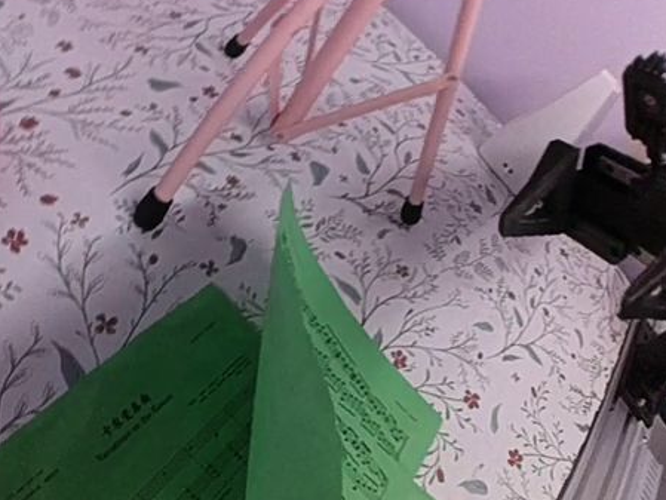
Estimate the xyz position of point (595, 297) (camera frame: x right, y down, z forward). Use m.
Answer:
(0.347, 0.059, 0.606)

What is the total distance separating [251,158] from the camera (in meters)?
0.42

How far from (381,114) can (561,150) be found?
0.30 metres

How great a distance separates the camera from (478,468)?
345 mm

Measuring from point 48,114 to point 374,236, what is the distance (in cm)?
28.7

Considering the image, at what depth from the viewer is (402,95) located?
14.32 inches

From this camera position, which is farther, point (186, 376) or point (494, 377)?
point (494, 377)

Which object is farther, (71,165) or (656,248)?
(71,165)

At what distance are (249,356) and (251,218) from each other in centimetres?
11.4

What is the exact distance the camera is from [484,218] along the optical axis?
21.94 inches

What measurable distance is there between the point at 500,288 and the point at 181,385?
1.116 ft

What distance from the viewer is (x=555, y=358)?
0.48m

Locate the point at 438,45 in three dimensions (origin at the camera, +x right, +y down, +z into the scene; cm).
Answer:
(18.6, -36.7, 84.3)

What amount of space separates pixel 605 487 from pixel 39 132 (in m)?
0.58

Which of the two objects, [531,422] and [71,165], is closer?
[71,165]

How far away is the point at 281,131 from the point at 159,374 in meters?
0.22

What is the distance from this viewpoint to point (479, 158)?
64.8 centimetres

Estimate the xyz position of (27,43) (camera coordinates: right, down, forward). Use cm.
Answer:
(-26.4, -18.3, 36.1)

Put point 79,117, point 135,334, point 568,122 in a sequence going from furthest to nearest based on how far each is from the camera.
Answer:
1. point 568,122
2. point 79,117
3. point 135,334

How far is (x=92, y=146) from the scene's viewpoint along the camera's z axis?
0.34m

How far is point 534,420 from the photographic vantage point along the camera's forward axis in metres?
0.41

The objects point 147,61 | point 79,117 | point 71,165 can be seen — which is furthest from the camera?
point 147,61

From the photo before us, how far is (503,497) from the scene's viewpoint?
33.9 cm
